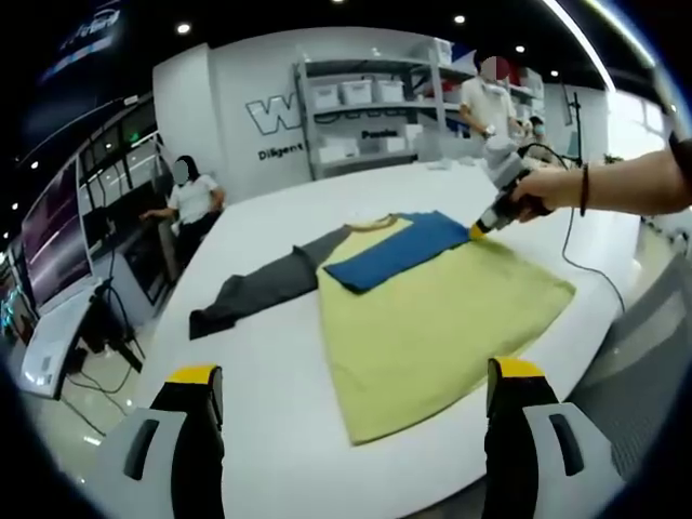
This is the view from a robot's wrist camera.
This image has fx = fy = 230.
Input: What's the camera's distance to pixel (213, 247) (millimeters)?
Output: I'd say 589 millimeters.
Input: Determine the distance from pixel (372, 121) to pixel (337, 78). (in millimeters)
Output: Roughly 741 millimeters.
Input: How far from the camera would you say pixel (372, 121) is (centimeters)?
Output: Around 257.4 centimeters.
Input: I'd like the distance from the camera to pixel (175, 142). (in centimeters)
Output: Roughly 163.9 centimeters from the viewpoint.
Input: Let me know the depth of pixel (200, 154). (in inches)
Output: Pixel (200, 154) sits about 72.0 inches away.
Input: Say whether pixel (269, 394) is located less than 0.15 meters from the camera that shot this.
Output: No.
